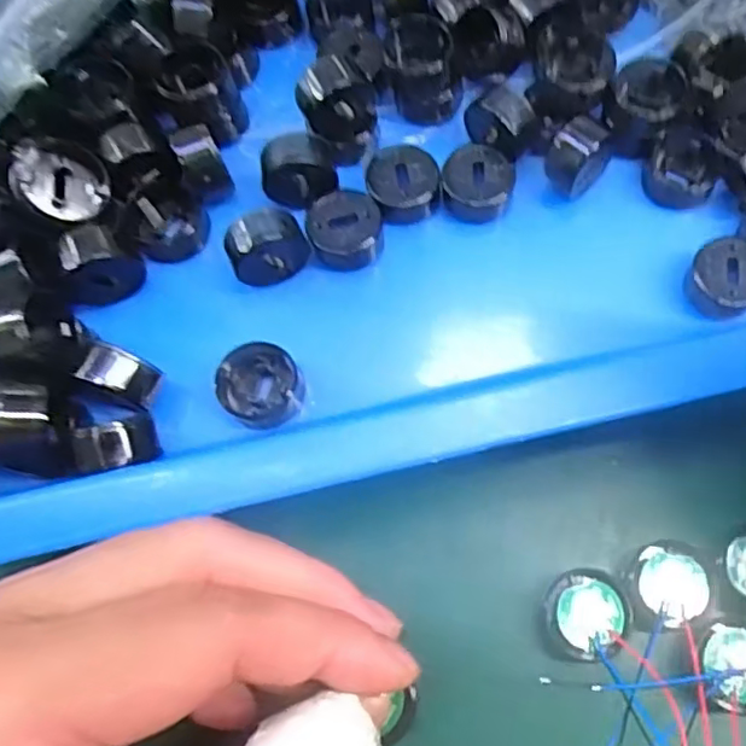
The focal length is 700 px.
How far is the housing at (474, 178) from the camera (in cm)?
20.5
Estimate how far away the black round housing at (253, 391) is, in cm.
18.5
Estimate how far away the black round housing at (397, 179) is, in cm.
20.3
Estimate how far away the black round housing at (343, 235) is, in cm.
19.9
